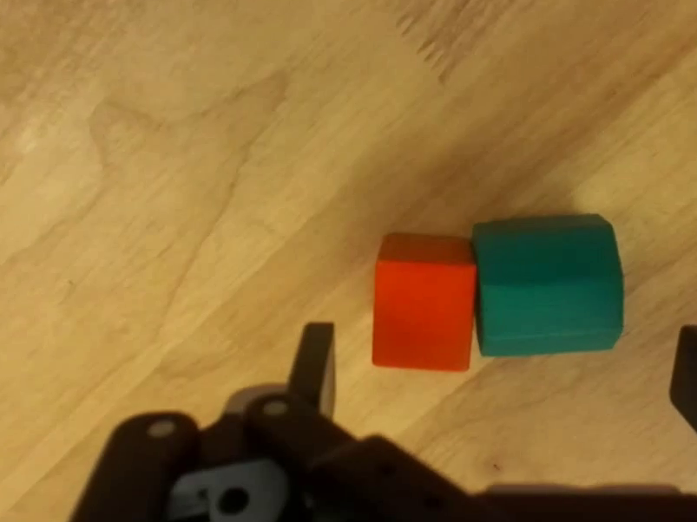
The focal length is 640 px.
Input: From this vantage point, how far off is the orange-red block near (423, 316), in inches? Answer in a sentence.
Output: Looking through the camera, the orange-red block near (423, 316) is about 6.9 in away.
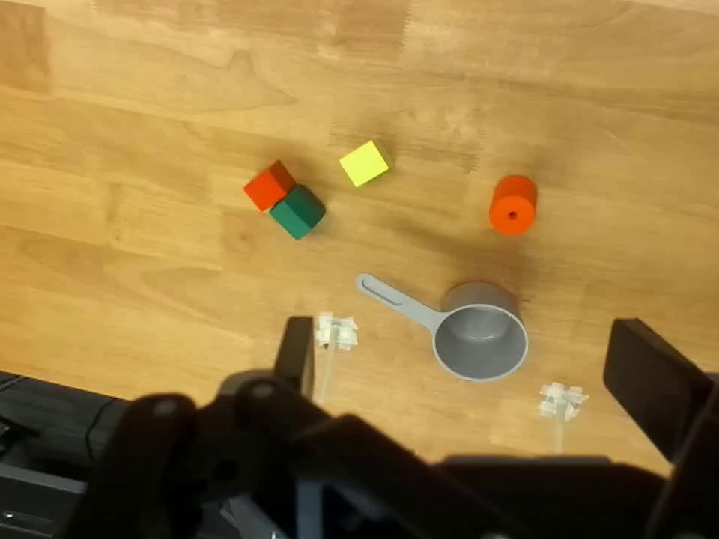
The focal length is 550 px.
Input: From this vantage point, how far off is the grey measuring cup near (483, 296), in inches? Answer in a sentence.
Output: Looking through the camera, the grey measuring cup near (483, 296) is about 20.0 in away.
